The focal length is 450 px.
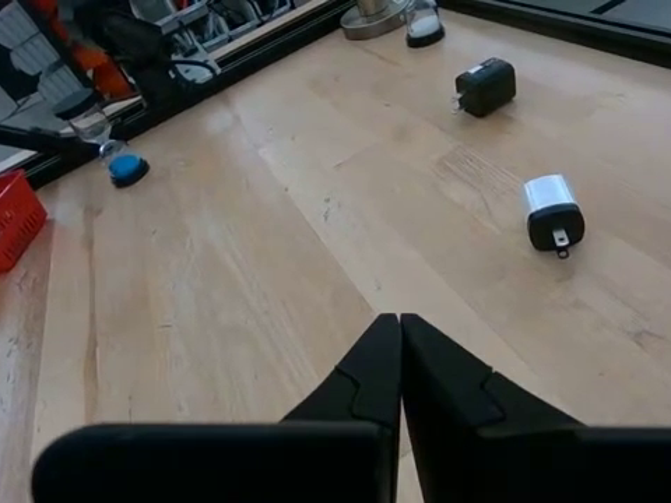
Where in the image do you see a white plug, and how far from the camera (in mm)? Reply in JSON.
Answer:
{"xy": [554, 214], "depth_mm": 246}

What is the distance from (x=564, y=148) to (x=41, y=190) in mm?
621

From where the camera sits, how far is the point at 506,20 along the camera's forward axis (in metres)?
0.483

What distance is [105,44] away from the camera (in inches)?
21.76

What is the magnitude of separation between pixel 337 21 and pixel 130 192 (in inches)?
14.80

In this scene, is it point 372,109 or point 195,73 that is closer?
point 372,109

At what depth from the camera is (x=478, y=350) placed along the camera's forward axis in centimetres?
23.6

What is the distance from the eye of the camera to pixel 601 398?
7.81 inches

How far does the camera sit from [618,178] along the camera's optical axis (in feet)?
0.930

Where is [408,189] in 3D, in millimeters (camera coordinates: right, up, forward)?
(57, 48, 349)

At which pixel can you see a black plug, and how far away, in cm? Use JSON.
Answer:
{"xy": [487, 87], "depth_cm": 36.4}

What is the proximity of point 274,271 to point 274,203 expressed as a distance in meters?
0.084

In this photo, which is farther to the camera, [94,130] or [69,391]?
[94,130]

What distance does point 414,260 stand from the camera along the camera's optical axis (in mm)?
297

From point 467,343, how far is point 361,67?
15.63 inches

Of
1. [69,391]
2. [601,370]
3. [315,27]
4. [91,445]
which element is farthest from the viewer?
[315,27]

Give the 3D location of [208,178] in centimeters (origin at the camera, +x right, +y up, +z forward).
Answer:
(-12.9, 7.5, 47.3)

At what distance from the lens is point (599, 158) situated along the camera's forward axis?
0.301 metres

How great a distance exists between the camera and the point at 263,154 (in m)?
0.467
